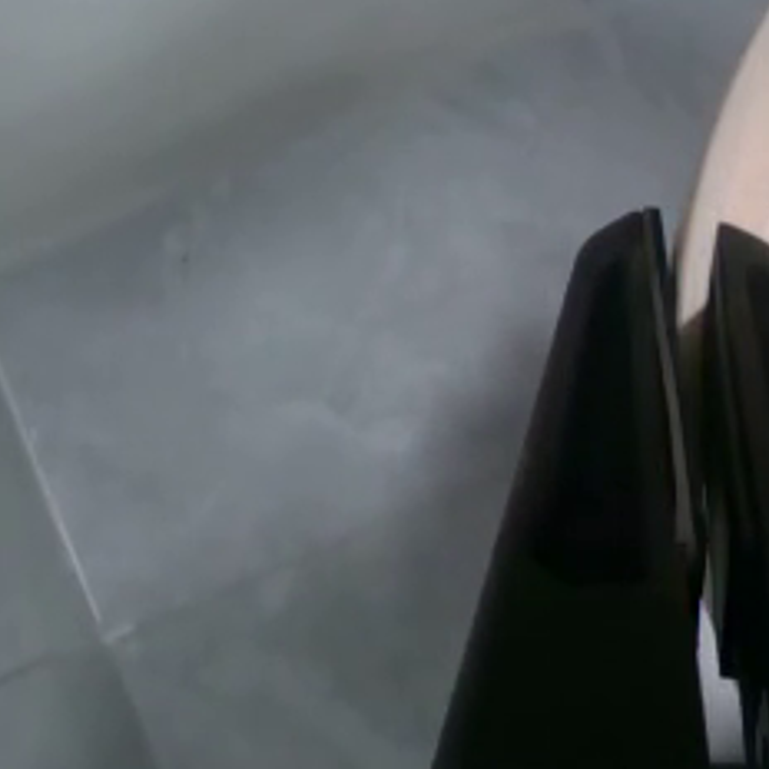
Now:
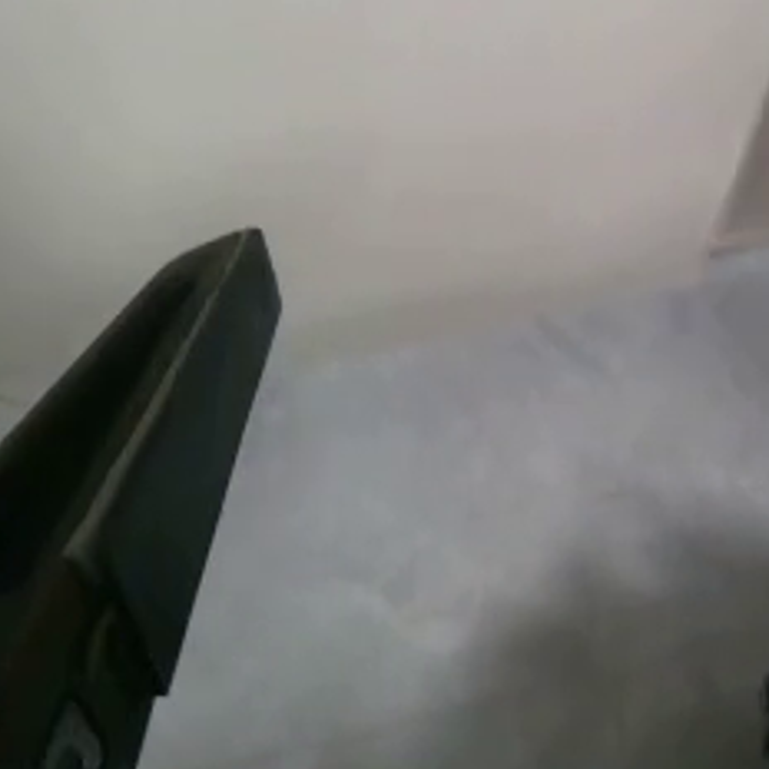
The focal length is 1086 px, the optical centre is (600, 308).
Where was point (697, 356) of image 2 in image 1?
[613, 96]
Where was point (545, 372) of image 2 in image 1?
[451, 144]
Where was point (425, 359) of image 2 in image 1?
[321, 154]
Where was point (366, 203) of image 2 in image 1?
out of view
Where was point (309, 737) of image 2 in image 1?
[286, 555]
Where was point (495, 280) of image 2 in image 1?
[340, 56]
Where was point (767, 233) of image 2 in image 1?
out of view
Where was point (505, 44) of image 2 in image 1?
out of view
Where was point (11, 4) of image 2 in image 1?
out of view
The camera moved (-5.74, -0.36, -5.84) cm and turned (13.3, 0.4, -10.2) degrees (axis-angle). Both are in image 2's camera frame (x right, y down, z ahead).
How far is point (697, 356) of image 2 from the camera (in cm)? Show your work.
Match in image 1: (613, 96)
Lens distortion: small
With the camera's turn undone = (613, 96) rotated by (-13.3, -0.4, 10.2) degrees = (620, 354)
Parallax in x = 620 − 697 = -77 px
Pixels from centre = 620 − 600 = 20 px
Depth = (focal length × move right − pixels from centre × move ahead) ÷ parallax = (1086 × (-5.74) − 20 × (-5.84)) ÷ (-77) = (-6233.64 − (-116.8)) ÷ (-77) = -6116.84 ÷ (-77) = 79.4 cm
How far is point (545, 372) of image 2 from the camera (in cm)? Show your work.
Match in image 1: (451, 144)
Lens distortion: small
With the camera's turn undone = (451, 144) rotated by (-13.3, -0.4, 10.2) degrees = (454, 372)
Parallax in x = 454 − 545 = -91 px
Pixels from centre = 454 − 600 = -146 px
Depth = (focal length × move right − pixels from centre × move ahead) ÷ parallax = (1086 × (-5.74) − (-146) × (-5.84)) ÷ (-91) = (-6233.64 − 852.64) ÷ (-91) = -7086.28 ÷ (-91) = 77.9 cm
